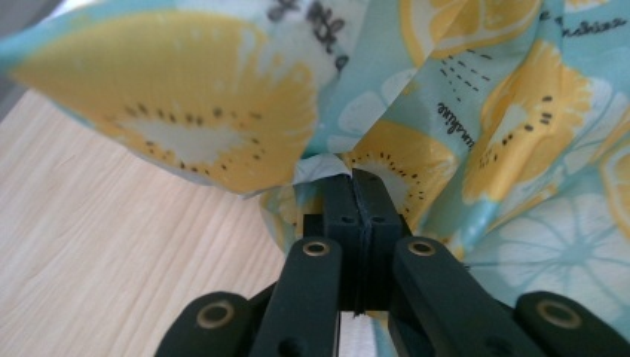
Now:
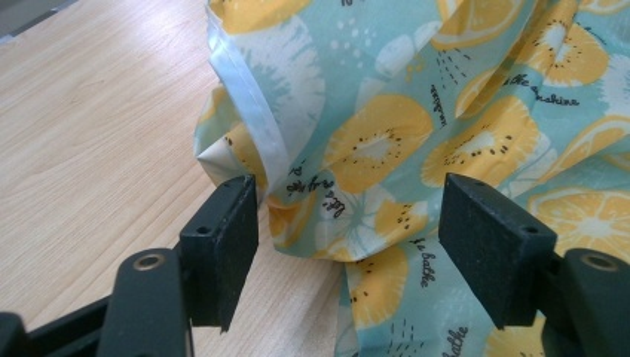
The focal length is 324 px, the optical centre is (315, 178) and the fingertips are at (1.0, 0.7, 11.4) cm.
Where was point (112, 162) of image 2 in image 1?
[99, 245]
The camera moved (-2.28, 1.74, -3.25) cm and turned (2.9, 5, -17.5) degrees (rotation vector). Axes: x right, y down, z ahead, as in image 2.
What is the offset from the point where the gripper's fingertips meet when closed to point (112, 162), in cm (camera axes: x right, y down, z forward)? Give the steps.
Same point in image 1: (99, 245)
Lens distortion: small
With the camera's turn undone = (99, 245) rotated by (-2.9, -5, 17.5) degrees = (40, 189)
Parallax in x = 40 - 112 = -72 px
Pixels from centre = 40 - 315 = -275 px
Depth = (focal length * move right - pixels from centre * move ahead) / parallax = (324 * (-2.28) - (-275) * (-3.25)) / (-72) = (-738.72 - 893.75) / (-72) = -1632.47 / (-72) = 22.7 cm
Right of the camera = (x - centre x) * depth / focal length = (112 - 315) * 22.7 / 324 = -14.2 cm
Down from the camera = (y - centre y) * depth / focal length = (162 - 178) * 22.7 / 324 = -1.1 cm
Offset = (right, down, depth) - fingertips = (-14.2, -1.1, 22.7) - (1.0, 0.7, 11.4) = (-15.2, -1.8, 11.3) cm
Between the fingers? no
